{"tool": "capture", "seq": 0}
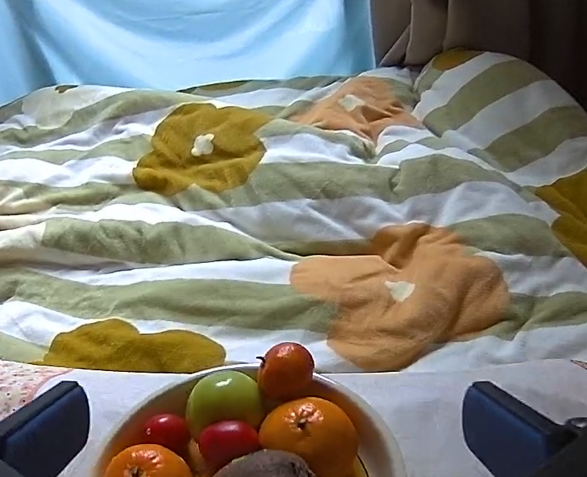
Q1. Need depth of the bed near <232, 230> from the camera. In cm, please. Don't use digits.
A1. eighty-eight centimetres

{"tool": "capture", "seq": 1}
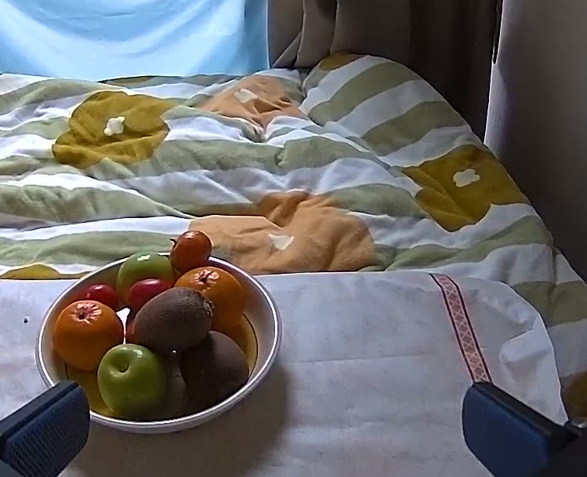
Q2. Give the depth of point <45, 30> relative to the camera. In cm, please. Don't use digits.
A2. one hundred fifty-four centimetres

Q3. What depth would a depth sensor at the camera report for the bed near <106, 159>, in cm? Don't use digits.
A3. one hundred six centimetres

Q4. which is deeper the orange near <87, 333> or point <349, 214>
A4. point <349, 214>

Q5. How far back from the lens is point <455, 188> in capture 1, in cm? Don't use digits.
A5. one hundred one centimetres

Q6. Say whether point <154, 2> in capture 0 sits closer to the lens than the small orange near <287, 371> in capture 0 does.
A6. no

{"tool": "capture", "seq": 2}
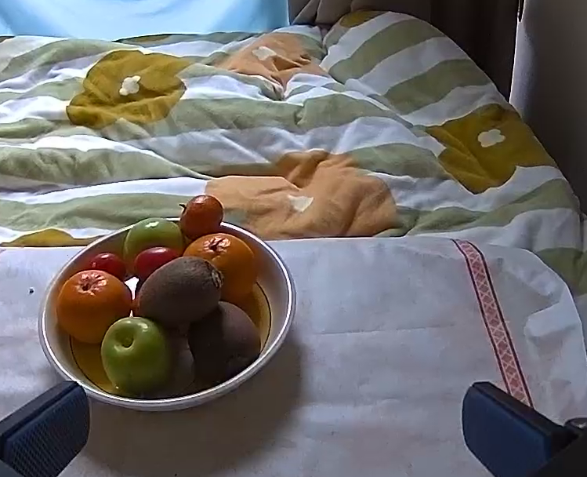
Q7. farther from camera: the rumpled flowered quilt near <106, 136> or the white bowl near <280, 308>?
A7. the rumpled flowered quilt

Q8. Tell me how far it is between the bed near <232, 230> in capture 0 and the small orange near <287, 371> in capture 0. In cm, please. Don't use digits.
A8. fifty-three centimetres

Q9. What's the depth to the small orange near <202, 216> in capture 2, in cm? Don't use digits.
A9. forty-eight centimetres

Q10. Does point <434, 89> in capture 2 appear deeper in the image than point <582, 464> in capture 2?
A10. yes

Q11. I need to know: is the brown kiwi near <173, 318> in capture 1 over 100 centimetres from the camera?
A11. no

